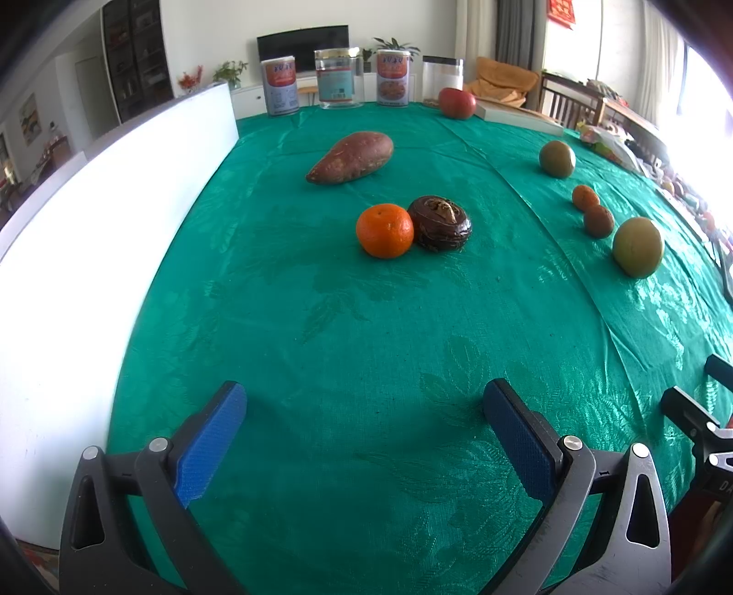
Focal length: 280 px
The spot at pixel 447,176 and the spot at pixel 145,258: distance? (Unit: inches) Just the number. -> 10.3
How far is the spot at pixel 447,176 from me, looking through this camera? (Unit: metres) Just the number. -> 0.238
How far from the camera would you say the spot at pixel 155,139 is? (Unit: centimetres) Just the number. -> 15.0
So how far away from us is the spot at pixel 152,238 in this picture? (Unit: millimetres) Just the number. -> 163
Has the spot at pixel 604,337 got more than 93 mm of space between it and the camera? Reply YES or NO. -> YES.
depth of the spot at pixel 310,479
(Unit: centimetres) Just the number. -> 9.1
